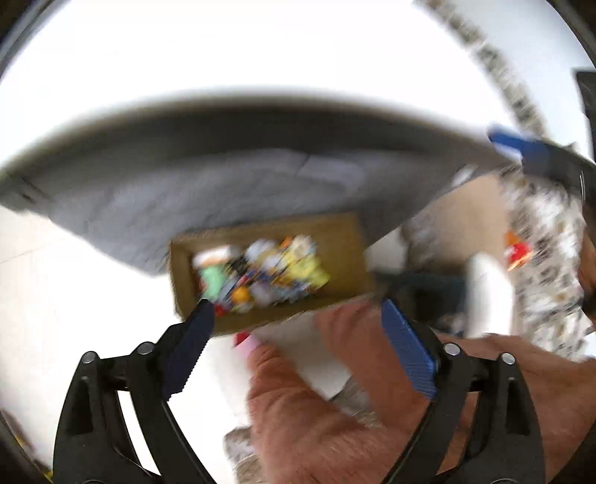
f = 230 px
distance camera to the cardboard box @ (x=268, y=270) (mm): 623
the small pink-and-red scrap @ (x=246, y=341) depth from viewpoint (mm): 699
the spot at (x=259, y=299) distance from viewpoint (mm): 607
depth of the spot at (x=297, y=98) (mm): 89
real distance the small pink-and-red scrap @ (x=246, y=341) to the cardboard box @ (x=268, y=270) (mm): 279
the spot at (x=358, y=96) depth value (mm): 92
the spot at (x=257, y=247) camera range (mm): 622
